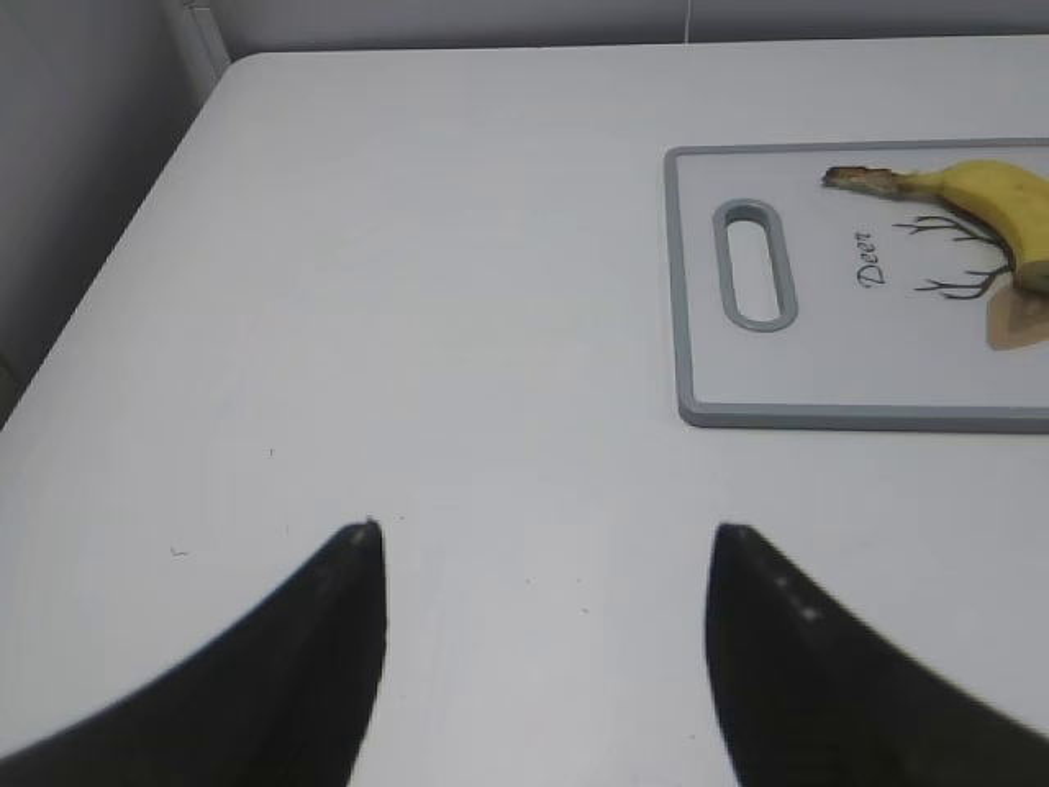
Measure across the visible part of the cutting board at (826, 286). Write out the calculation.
Real size ≈ 18.5 cm
Endpoints: (672, 286), (1010, 286)
Size in the image = 1010 − 672 = 338 px
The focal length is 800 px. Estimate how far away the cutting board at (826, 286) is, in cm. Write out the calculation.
Depth = focal length × real size ÷ size in the image = 800 × 18.5 ÷ 338 = 43.8 cm
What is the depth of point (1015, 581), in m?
0.35
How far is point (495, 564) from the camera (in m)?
0.37
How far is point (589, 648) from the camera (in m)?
0.34
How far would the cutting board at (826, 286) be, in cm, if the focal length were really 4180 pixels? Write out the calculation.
Depth = focal length × real size ÷ size in the image = 4180 × 18.5 ÷ 338 = 228.8 cm
